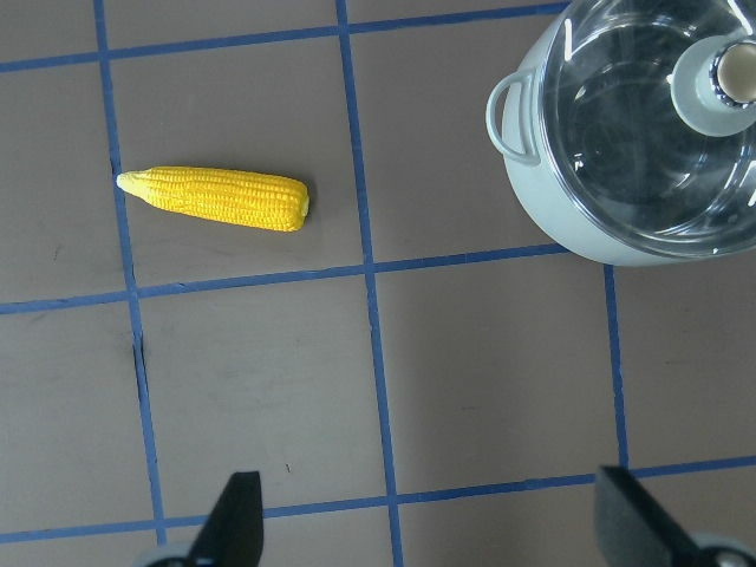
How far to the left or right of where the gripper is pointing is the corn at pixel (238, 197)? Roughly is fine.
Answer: 14 centimetres to the left
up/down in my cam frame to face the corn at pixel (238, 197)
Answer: up
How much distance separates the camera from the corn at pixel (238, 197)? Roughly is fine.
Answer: 50 centimetres
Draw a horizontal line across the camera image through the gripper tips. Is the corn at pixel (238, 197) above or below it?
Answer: above
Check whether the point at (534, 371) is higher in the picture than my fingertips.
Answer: yes
